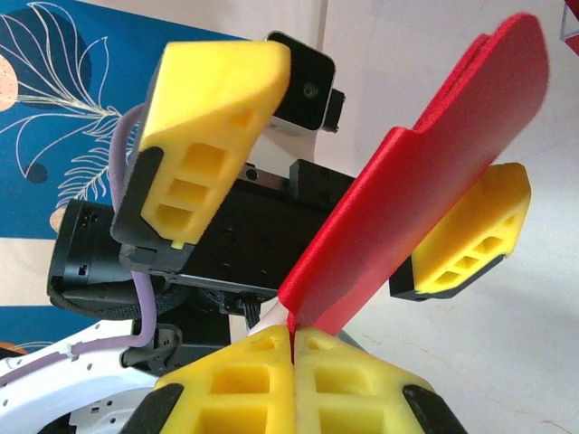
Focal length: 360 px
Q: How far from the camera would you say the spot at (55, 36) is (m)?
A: about 0.590 m
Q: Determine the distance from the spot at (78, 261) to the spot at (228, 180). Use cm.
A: about 12.8 cm
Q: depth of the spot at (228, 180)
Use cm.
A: about 9.6 cm
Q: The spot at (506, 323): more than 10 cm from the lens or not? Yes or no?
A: yes
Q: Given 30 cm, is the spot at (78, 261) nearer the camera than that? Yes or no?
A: yes
